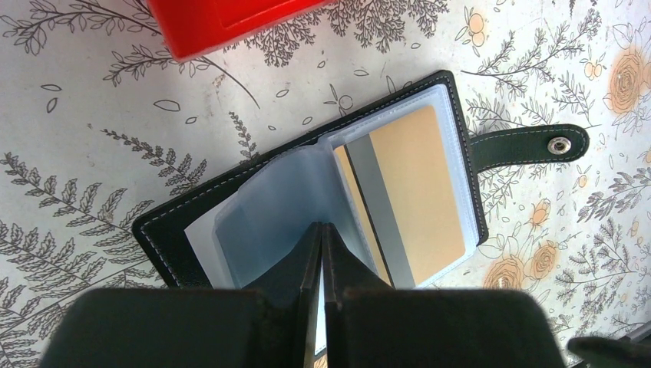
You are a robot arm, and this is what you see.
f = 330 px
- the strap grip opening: 2 cm
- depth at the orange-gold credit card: 15 cm
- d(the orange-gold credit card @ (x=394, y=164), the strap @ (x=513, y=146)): 8 cm
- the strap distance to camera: 18 cm
